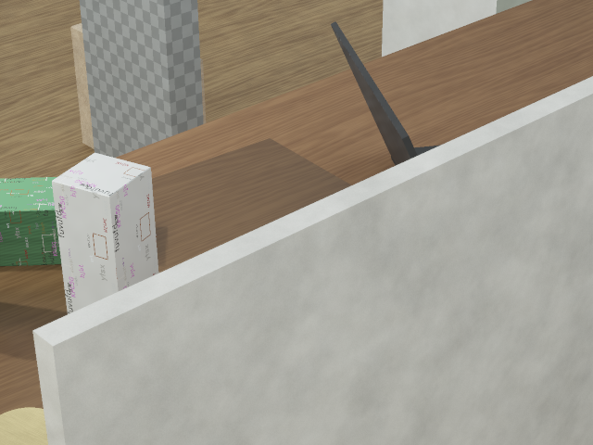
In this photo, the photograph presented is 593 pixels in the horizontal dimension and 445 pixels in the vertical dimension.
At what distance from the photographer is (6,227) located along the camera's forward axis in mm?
1463

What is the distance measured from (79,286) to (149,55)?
4.832ft

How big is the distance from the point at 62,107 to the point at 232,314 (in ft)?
9.71

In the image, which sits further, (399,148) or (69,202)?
(399,148)

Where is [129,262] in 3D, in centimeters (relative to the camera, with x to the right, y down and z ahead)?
(-16.8, 4.0, 124.8)

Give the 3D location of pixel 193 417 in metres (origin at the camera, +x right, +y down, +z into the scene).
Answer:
(-0.064, 0.121, 0.770)

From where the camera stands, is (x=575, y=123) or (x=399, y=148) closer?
(x=575, y=123)

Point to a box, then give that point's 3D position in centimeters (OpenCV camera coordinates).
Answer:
[105,228], at (-18.6, 0.6, 121.2)

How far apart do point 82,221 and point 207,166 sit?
19.79 inches

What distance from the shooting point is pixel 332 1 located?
4376 mm

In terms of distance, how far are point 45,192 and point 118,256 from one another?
0.984 feet

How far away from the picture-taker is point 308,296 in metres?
0.80

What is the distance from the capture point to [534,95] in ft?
6.28

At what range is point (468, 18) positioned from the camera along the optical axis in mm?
2547

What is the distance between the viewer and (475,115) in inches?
72.89

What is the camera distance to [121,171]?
123.4 centimetres

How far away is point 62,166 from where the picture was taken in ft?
10.81

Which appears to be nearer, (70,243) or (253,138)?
(70,243)
